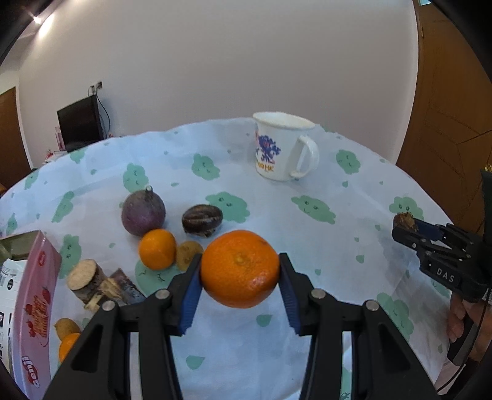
the dark wrinkled fruit at (201, 219) breadth (cm): 4.0
the small orange-the dark wrinkled fruit at (201, 219) closer to camera: small orange
the tablecloth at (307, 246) or the purple round fruit at (143, 213) nearer camera: purple round fruit
